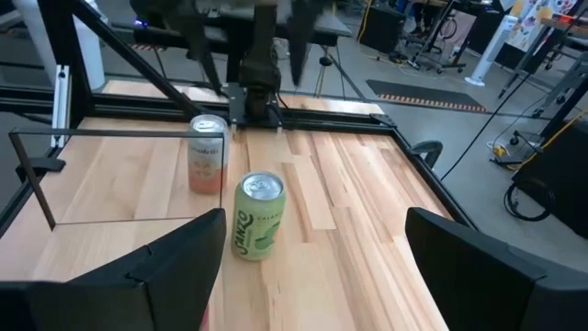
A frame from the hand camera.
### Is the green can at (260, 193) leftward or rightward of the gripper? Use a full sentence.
The green can at (260, 193) lies to the gripper's left.

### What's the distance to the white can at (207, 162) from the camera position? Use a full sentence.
From where the picture was taken, the white can at (207, 162) is about 18 inches away.

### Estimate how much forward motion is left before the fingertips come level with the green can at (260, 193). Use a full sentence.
The gripper's remaining advance to be level with the green can at (260, 193) is 9 inches.

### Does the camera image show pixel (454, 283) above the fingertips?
No.

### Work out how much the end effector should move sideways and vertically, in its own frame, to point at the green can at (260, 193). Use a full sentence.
The sideways and vertical offset from the gripper's axis to the green can at (260, 193) is 2 inches to the left and 4 inches down.

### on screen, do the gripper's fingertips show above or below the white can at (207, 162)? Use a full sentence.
In the shot, the gripper's fingertips are below the white can at (207, 162).

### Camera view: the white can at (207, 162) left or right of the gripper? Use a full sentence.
Aligning the TCP with the white can at (207, 162) requires a shift to the left.

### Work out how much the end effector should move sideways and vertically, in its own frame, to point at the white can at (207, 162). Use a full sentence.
In the gripper's own frame, pointing the fingers straight at the white can at (207, 162) calls for a shift of 6 inches to the left and 4 inches down.

